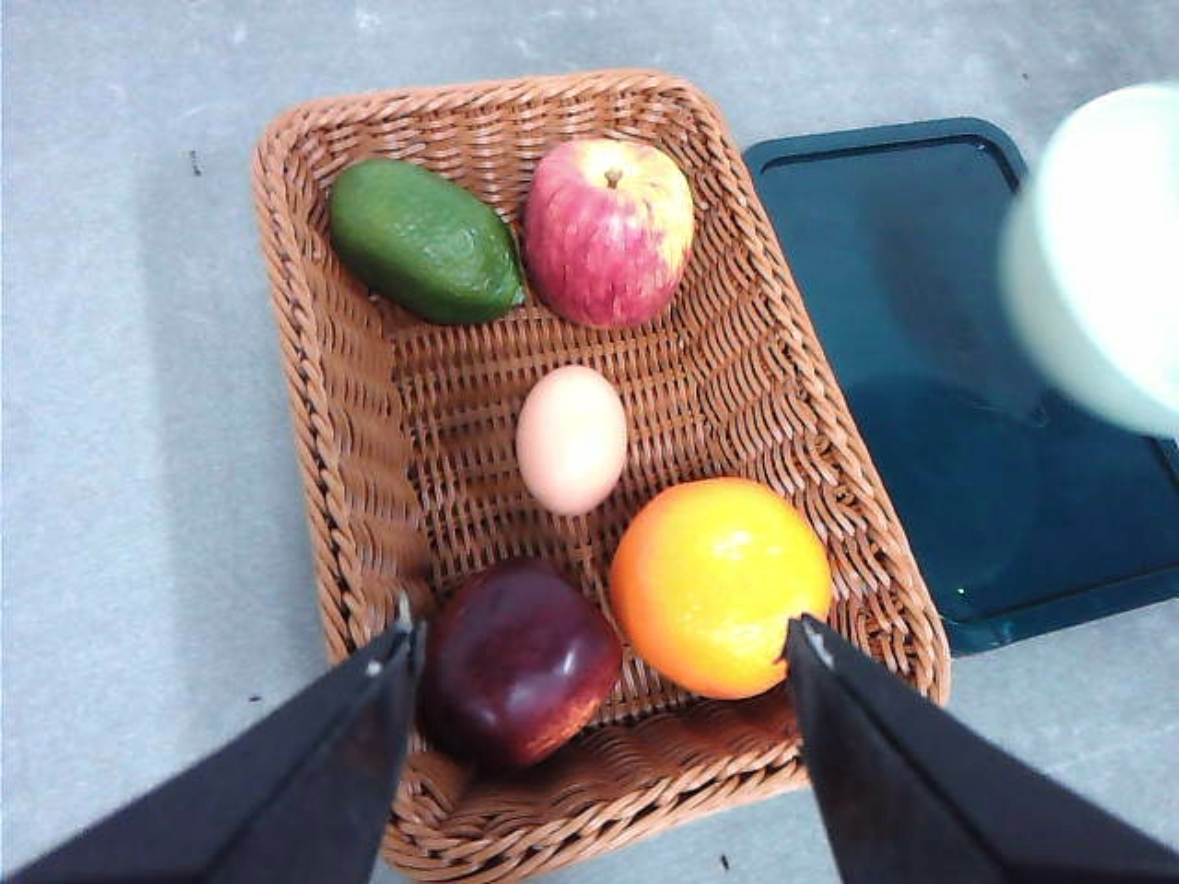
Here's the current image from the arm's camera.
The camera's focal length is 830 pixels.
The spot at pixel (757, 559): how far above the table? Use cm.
7.4
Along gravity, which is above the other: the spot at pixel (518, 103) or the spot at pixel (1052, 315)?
spot at pixel (1052, 315)
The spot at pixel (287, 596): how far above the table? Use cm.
0.0
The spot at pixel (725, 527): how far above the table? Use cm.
7.2
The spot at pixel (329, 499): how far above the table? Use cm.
6.6
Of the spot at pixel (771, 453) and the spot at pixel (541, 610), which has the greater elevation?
spot at pixel (541, 610)
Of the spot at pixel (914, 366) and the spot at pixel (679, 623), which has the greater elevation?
spot at pixel (679, 623)
